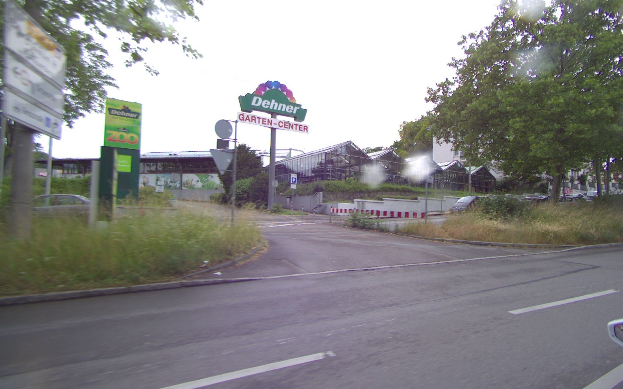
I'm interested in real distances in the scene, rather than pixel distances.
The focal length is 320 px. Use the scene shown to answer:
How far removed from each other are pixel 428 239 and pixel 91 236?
10.8 meters

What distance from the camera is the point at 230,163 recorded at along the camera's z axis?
9969 millimetres

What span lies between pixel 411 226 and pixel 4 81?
519 inches

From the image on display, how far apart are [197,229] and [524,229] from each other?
1193 cm

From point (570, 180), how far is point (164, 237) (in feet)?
207

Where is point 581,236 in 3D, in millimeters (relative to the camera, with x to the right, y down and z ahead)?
(10371, 1475, 12375)

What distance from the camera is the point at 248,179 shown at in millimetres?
29776

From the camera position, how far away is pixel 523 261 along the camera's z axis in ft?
27.2

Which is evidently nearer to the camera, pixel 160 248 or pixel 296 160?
pixel 160 248

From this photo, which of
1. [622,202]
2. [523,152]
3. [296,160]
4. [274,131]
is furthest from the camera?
[296,160]

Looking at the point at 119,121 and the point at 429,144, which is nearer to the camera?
the point at 119,121

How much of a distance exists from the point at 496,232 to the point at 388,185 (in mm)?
21523

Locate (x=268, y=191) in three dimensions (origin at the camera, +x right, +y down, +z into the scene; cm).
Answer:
(-396, -44, 2809)

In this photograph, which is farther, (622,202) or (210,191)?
(210,191)

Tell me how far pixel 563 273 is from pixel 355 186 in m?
24.5

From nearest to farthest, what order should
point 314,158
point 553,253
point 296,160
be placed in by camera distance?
point 553,253 < point 296,160 < point 314,158

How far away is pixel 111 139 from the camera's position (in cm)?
1968

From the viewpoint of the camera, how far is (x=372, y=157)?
35194 millimetres

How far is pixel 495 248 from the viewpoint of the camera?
10.8 metres

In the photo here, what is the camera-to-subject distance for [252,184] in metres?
29.6

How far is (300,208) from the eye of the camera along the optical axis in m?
26.1

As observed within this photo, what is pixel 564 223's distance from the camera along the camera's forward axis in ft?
41.3

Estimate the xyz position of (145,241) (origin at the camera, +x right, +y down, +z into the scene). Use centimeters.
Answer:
(-348, 89, 661)
